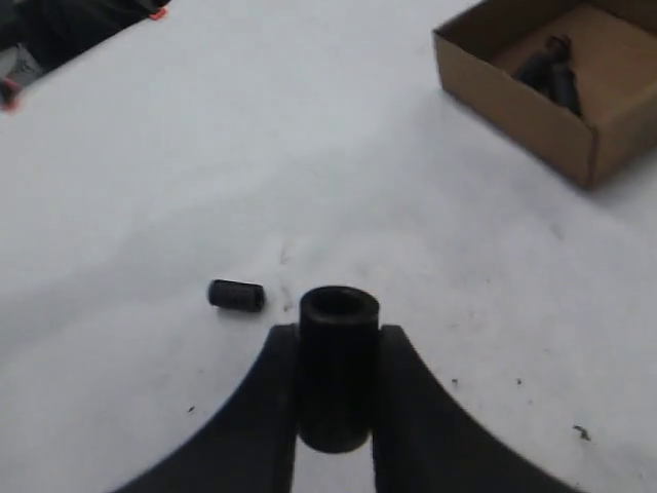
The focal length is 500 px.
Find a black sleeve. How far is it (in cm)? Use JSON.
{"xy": [338, 359], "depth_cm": 10.1}
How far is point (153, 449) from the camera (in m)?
0.293
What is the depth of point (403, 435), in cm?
7.4
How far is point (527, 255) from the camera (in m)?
0.315
